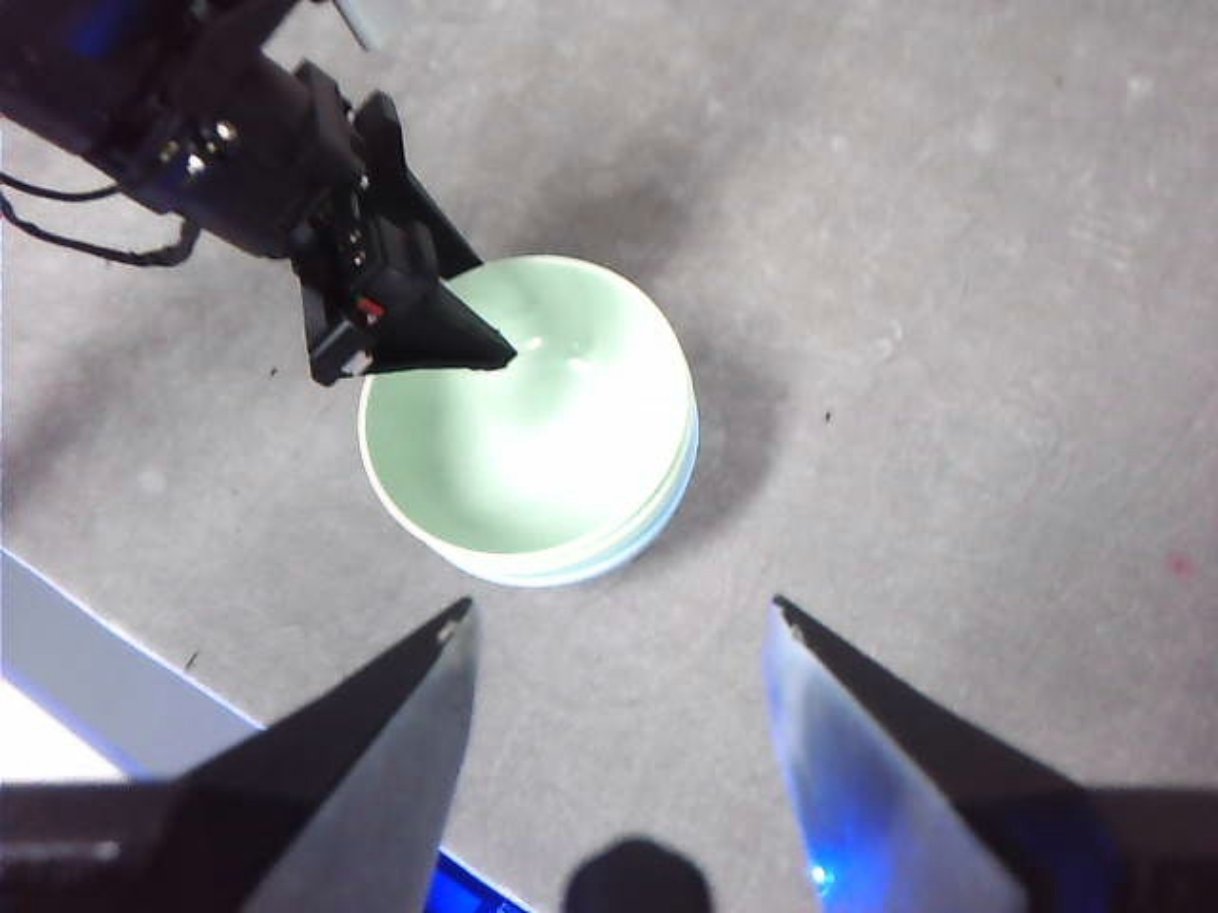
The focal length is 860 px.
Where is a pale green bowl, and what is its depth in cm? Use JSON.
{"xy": [514, 466], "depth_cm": 40.1}
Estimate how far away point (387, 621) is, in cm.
40.9
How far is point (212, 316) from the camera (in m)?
0.498
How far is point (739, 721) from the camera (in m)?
0.367
